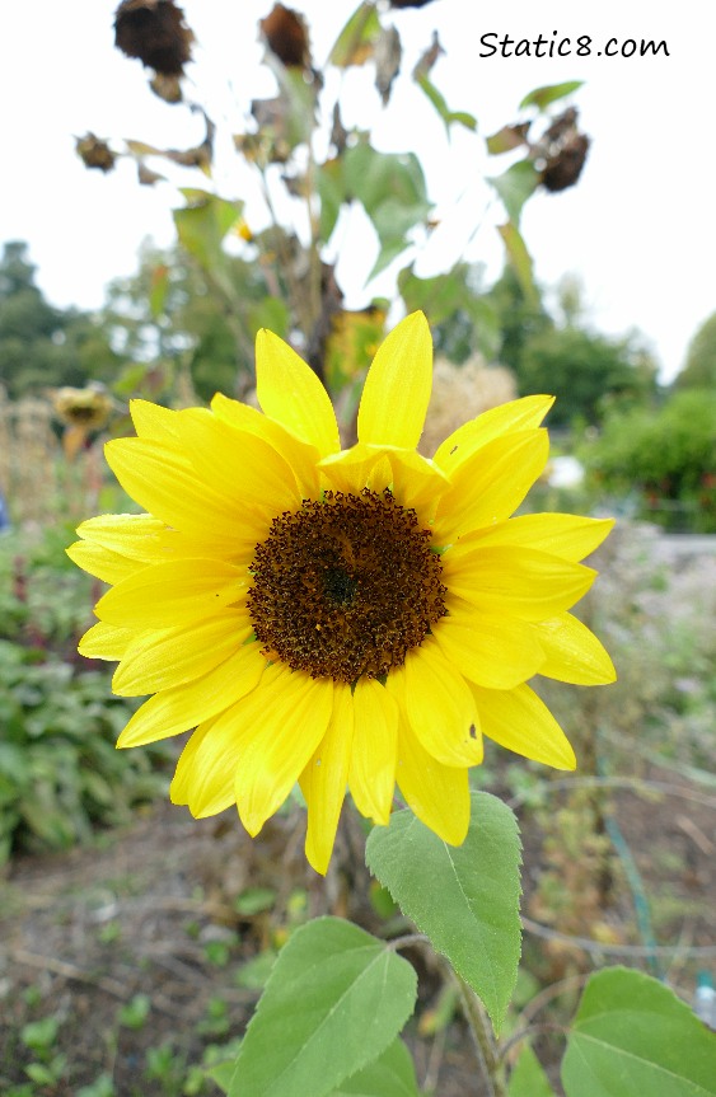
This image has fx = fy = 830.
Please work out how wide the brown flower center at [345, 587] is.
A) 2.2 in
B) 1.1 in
A)
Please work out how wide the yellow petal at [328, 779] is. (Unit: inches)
0.5 in
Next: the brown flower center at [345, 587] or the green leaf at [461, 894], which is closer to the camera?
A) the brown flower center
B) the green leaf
B)
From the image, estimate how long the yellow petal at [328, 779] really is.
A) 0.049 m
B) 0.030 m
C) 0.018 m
A)
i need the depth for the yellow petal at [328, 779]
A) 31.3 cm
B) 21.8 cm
B)
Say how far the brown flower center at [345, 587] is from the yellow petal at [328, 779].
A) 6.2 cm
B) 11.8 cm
A)
